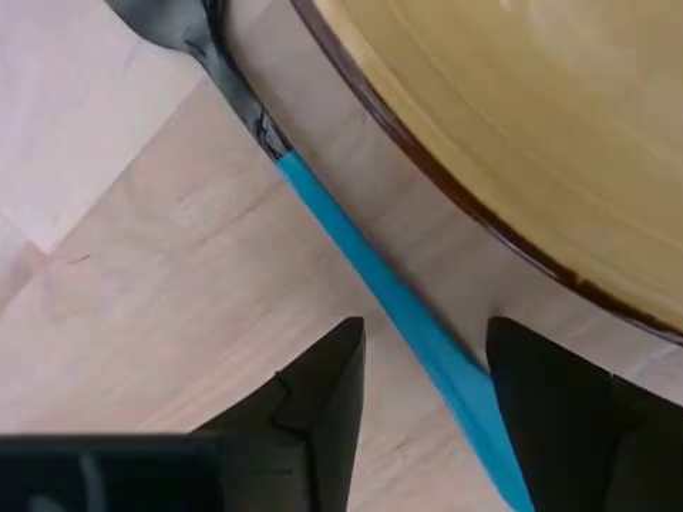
Is the fork at <356, 256> more than 22 cm from where the picture was taken?
Answer: no
how far between pixel <363, 104> and pixel <66, 192>
A rough figure will do. Tell me briefly.
Answer: roughly 7 cm
Could you estimate how far pixel <253, 155> is from the camera? A rough figure will do. Tell me briefly.
Answer: Estimated at 10 cm.
Find the depth of pixel <363, 104>. A rough figure will do. Tell me briefly.
Answer: Estimated at 9 cm.
Depth reading at pixel <591, 248>? A rough figure will do. Answer in a sentence.
Answer: That's 9 cm.
In three-dimensional space, how far apart are pixel <168, 241> and pixel <591, 248>? A rough figure will do. Answer in a sentence.
Answer: I'd say 9 cm.
Depth reading at pixel <585, 297>? A rough figure will do. Tell me briefly.
Answer: 9 cm.
